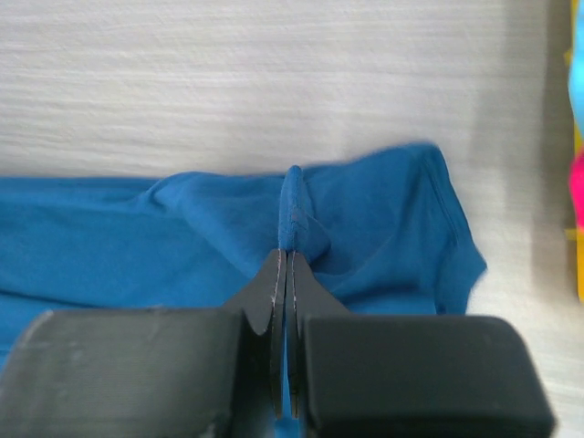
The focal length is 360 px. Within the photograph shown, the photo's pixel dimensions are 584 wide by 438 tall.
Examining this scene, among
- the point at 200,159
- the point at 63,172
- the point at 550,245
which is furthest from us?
the point at 63,172

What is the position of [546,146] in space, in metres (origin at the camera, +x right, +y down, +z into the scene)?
(0.184, -0.053, 0.258)

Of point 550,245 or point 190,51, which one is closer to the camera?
point 550,245

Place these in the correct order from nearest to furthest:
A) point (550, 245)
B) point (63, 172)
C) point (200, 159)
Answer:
point (550, 245)
point (200, 159)
point (63, 172)

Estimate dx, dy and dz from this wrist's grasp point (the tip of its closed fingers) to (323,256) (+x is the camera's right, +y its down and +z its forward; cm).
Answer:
(2.6, 1.1, 12.4)

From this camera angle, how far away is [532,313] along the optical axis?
0.823ft

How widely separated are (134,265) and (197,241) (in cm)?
6.6

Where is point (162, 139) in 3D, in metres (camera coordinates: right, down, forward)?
(-0.120, -0.073, 0.328)

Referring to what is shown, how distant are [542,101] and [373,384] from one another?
0.306 metres

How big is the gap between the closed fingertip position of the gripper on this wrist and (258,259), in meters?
0.111

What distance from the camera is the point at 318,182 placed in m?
0.282

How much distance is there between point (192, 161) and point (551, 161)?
0.285 metres

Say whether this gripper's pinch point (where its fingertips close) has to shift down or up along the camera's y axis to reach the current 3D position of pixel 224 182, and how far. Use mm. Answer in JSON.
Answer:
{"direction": "up", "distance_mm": 48}

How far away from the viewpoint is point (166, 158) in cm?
32.6

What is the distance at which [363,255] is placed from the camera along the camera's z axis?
268mm

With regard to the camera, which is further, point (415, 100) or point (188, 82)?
point (188, 82)

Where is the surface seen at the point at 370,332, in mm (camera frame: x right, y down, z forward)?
(7, 11, 34)

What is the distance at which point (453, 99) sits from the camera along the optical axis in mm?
274

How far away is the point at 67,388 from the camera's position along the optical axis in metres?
0.031

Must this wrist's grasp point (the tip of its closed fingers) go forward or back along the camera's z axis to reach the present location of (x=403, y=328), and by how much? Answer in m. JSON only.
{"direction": "back", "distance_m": 0.115}

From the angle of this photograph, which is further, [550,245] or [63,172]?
[63,172]

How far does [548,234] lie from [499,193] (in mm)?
44

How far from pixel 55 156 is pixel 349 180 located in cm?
29.5

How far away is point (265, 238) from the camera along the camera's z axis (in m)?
0.266

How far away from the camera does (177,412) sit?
30 mm

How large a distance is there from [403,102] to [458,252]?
0.405 ft

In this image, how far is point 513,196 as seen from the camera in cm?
26.0
